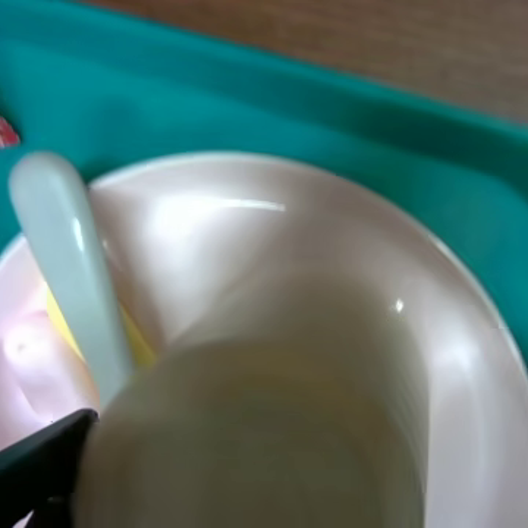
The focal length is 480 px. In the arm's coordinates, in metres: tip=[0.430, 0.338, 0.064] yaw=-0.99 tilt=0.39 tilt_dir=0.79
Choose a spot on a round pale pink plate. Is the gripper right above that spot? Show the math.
Round pale pink plate: pixel (211, 217)
Going straight down, the gripper lands at: (329, 436)
Gap right in the image ≈ -0.042 m
Gap up in the image ≈ 0.045 m
Image right, in the arm's axes = (cos(yaw), sin(yaw)) = (cos(-0.99), sin(-0.99)) = (0.549, -0.836)
Image up, in the arm's axes = (-sin(yaw), cos(yaw)) = (0.836, 0.549)
Move = gap right × image right + gap up × image up = -0.042 × (0.549, -0.836) + 0.045 × (0.836, 0.549) = (0.015, 0.060) m
Goal = tip + move = (0.430, 0.338) + (0.015, 0.060) = (0.445, 0.398) m
Distance to move = √(0.015² + 0.060²) = 0.062 m
Lined up (within 0.02 m)? 0.062 ≥ 0.02, so no
